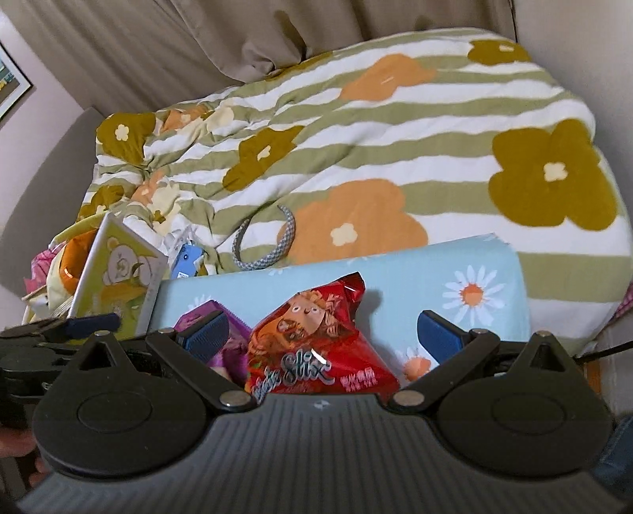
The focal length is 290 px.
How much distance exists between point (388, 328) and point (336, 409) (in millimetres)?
192

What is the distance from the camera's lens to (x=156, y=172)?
1.011 metres

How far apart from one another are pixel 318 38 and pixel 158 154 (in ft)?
2.532

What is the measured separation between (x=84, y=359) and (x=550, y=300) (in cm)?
53.6

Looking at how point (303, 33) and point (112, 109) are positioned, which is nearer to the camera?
point (303, 33)

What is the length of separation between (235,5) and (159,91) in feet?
2.218

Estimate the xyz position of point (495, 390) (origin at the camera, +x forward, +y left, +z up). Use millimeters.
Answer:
(53, -40, -32)

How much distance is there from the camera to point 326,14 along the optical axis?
32.63 inches

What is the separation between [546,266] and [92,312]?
2.084 feet

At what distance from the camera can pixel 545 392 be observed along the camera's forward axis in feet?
0.157

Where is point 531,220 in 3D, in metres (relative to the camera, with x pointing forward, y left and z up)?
(0.405, -0.356, 0.050)

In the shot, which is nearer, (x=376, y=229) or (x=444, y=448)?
(x=444, y=448)

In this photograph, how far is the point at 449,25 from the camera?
789mm

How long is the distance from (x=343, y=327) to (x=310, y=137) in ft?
2.025

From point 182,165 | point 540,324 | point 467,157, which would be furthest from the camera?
point 182,165

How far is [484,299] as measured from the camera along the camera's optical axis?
215 mm

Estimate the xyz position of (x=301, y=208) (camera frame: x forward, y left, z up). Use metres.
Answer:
(0.611, 0.041, 0.086)

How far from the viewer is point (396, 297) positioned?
248 mm

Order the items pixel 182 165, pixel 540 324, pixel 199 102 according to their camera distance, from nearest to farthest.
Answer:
pixel 540 324 → pixel 182 165 → pixel 199 102

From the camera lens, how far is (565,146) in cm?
40.6

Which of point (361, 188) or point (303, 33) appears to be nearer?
point (361, 188)

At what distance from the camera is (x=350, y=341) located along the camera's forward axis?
0.552ft

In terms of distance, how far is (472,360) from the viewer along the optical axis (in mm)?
70
